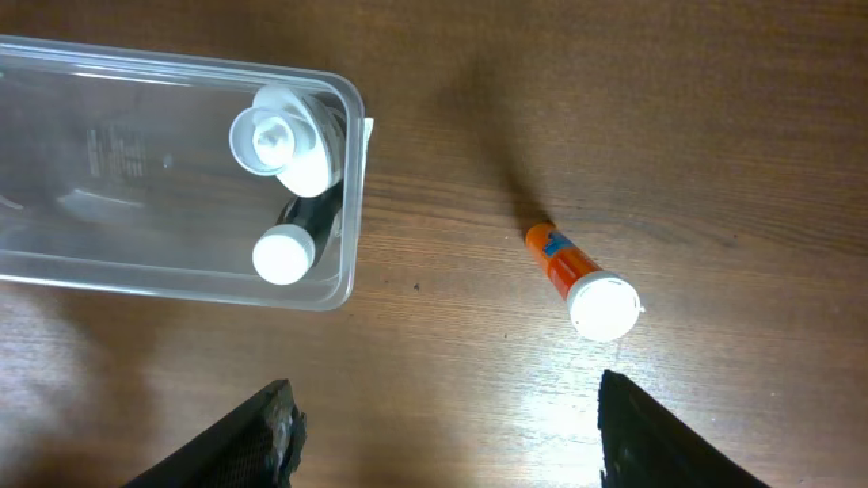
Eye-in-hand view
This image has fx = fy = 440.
Prompt: If a pan meant to centre the orange tube went the right way but far too far, which edge of the view would the orange tube drift toward, right or left?
Response: Left.

Prompt: Because of the orange tube, which side of the frame is the risky lane, left or right?
Response: Right.

